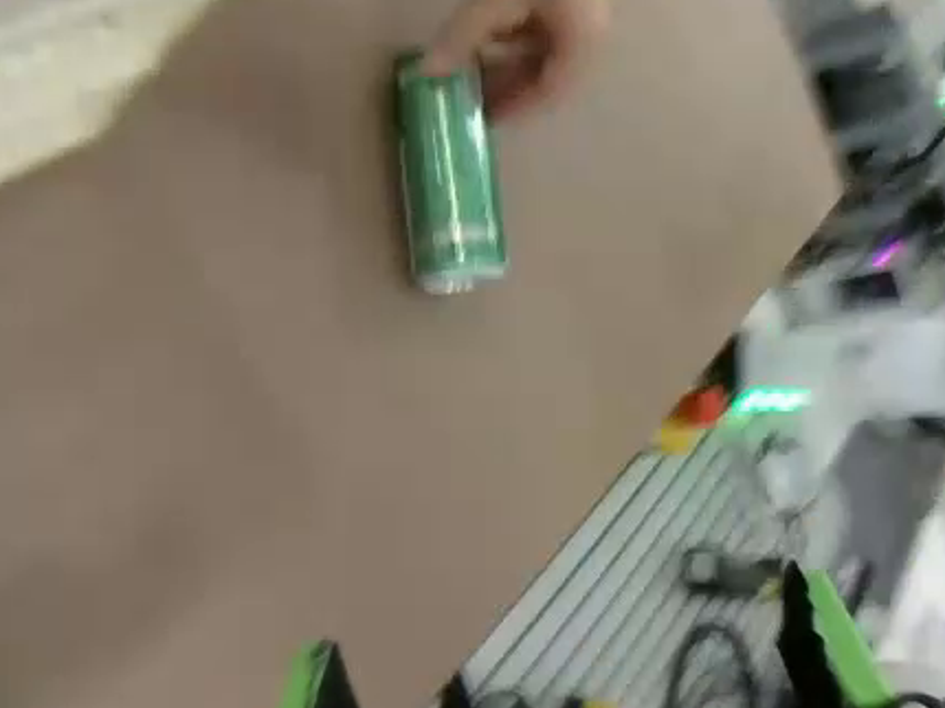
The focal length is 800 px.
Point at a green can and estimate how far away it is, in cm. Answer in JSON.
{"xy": [445, 139], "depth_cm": 40.3}
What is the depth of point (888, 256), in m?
2.59
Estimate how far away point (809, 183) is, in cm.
84.3
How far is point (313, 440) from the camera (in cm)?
38.6
